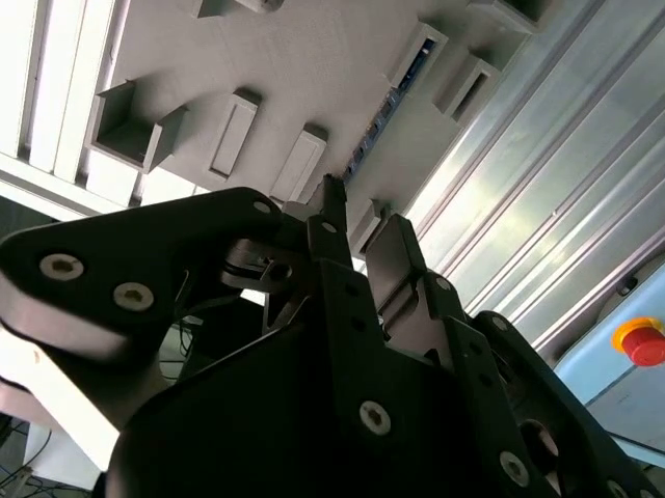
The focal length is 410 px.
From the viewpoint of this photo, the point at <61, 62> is 252 mm away.
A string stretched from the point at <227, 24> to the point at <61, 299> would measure 218 mm.
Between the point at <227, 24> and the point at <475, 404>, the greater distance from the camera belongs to the point at <227, 24>.
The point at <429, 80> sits 247 mm from the camera.
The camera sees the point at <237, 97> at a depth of 244 mm.
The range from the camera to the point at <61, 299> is 62 mm.
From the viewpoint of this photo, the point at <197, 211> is 96 mm away.
